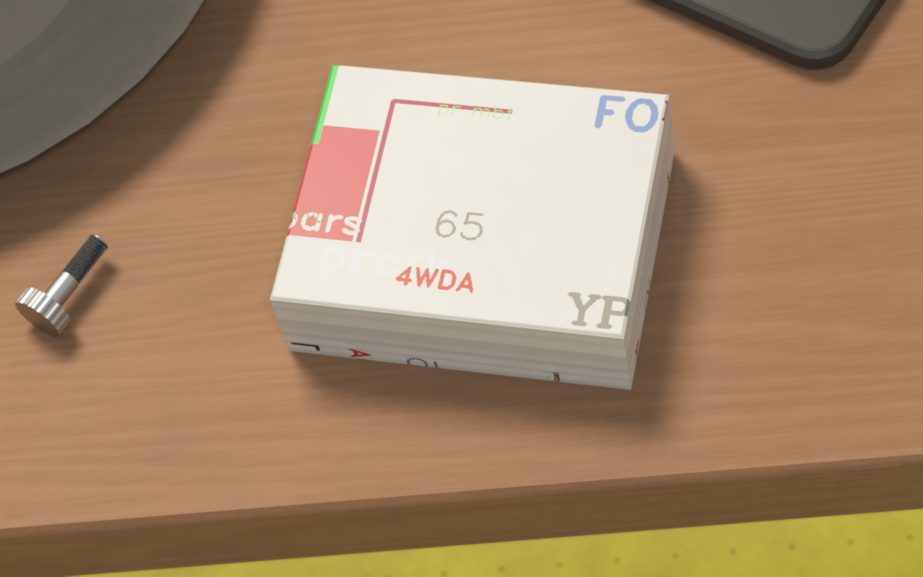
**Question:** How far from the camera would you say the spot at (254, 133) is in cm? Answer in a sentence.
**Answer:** The distance from the camera to the spot at (254, 133) is 69 cm.

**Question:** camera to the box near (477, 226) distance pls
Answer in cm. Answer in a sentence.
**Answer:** The estimated depth of the box near (477, 226) from the camera is 64 cm.

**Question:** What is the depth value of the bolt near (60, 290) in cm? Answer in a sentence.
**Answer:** The bolt near (60, 290) sits 67 cm from the camera.

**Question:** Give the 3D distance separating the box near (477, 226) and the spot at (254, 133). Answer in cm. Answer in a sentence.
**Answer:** Between the box near (477, 226) and the spot at (254, 133), the distance is 9 cm.

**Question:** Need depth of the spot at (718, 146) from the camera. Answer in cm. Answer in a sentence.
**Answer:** The distance between the lens and the spot at (718, 146) is 67 cm.

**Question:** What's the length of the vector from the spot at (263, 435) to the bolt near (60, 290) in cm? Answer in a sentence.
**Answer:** From the spot at (263, 435) to the bolt near (60, 290) it is 7 cm.

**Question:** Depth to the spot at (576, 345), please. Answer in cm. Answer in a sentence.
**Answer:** As far as I can tell, the spot at (576, 345) is 62 cm from the camera.

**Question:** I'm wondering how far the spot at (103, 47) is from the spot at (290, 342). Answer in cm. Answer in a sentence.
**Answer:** The distance separating the spot at (290, 342) and the spot at (103, 47) is roughly 11 cm.

